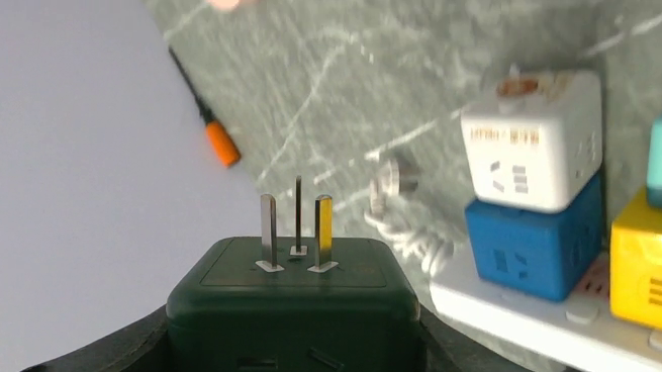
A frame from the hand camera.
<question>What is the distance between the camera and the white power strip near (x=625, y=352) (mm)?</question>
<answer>225mm</answer>
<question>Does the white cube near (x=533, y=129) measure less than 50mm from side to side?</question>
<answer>nope</answer>
